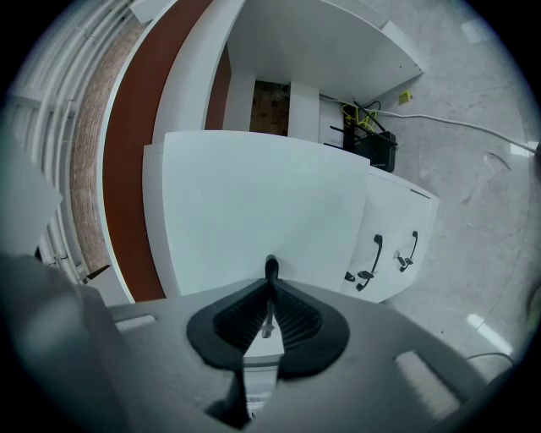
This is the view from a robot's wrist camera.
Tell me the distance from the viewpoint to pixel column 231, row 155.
Somewhere near 90 mm.

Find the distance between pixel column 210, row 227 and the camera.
Approximately 99 mm.

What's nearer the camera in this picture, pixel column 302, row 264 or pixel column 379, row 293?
Pixel column 302, row 264 is closest.

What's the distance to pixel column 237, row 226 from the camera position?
About 101 mm.

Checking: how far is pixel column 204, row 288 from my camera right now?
Depth: 107 mm.

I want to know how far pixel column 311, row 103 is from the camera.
486 mm or so.

